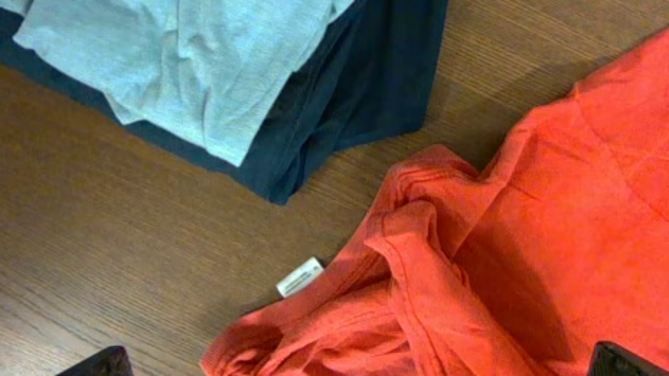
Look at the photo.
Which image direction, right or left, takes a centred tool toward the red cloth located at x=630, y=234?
Right
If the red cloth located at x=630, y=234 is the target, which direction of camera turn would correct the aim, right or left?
Right
